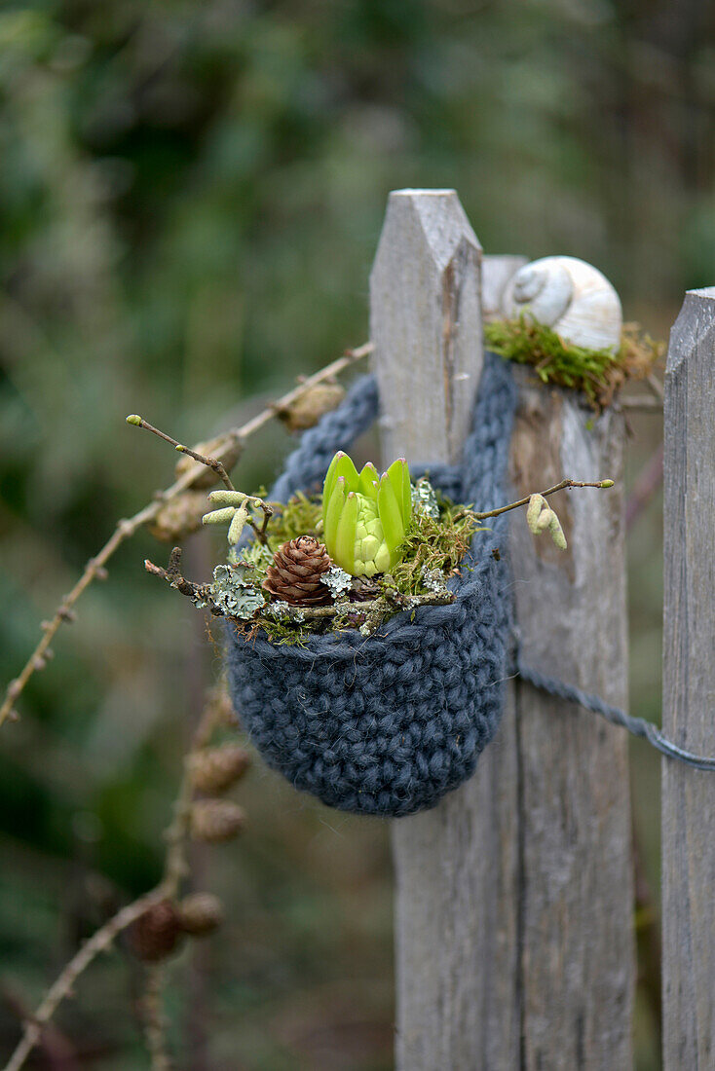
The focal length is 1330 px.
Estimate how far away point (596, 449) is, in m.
0.52
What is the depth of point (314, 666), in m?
0.43
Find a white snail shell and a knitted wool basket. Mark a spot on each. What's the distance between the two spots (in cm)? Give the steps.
White snail shell: pixel (566, 301), depth ≈ 50.2 cm
Knitted wool basket: pixel (395, 672), depth ≈ 43.3 cm
Gap across the image ≈ 14.8 cm
Depth gap = 50.2 − 43.3 = 6.9 cm
Total distance = √(gap across the image² + depth gap²) = √(14.8² + 6.9²) = 16.3 cm
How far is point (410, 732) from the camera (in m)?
0.44
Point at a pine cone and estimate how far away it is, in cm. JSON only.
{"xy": [299, 573], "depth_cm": 42.6}
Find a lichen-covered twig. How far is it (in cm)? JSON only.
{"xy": [289, 609], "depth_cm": 42.9}
